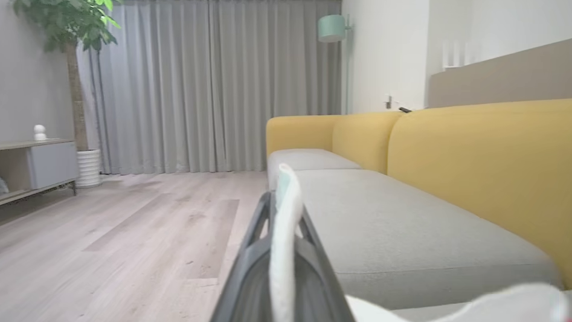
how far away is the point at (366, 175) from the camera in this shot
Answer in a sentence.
That's 1.41 m.
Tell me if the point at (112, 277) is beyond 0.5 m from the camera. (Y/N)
Y
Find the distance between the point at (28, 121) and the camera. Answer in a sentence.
The depth is 2.40 m.
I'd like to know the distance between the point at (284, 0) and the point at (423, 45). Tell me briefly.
Somewhere around 2.22 m.
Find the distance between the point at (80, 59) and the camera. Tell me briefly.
3.21 m from the camera.
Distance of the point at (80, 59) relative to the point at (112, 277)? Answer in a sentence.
I'd say 3.05 m.
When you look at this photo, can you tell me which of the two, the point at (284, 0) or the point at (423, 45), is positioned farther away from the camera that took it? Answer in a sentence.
The point at (284, 0) lies farther out.
